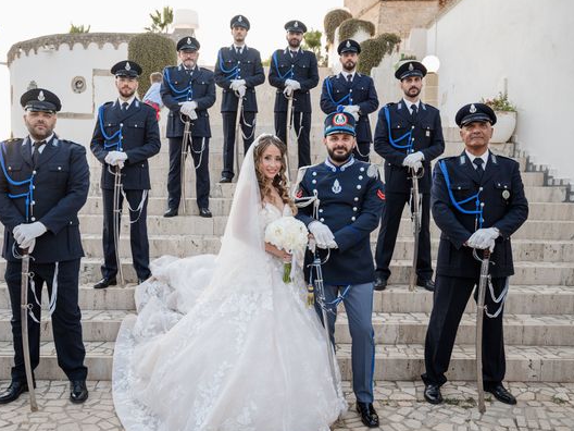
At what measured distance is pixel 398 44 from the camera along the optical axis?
15.4m

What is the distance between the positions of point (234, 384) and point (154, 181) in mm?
5788

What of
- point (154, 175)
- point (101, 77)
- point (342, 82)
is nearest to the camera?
point (342, 82)

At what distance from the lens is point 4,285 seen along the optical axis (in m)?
5.86

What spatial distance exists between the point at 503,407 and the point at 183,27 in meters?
18.7

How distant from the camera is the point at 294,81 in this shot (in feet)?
25.5

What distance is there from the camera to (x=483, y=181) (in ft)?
14.7

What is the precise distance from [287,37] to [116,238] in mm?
3968

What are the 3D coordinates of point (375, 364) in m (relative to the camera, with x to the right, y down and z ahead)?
(0.85, 1.42, 4.96)

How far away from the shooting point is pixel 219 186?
8.33 m

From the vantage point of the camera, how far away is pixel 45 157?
14.4 ft

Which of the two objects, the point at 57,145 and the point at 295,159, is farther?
the point at 295,159

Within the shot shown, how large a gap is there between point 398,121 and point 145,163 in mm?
3009

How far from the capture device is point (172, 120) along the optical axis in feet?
24.0

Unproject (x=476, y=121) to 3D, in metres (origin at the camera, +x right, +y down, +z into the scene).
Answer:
(1.61, -0.79, 4.45)

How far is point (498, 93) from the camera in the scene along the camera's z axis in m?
10.8

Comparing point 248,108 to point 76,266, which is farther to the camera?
point 248,108

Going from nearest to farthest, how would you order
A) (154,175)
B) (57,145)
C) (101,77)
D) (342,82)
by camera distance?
(57,145) → (342,82) → (154,175) → (101,77)

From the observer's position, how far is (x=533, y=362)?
5026 millimetres

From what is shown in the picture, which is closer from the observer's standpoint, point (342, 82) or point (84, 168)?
point (84, 168)

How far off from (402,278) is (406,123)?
1.85 meters

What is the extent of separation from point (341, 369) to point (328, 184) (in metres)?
1.90

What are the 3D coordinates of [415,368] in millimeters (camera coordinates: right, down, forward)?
(1241, 1472, 4980)
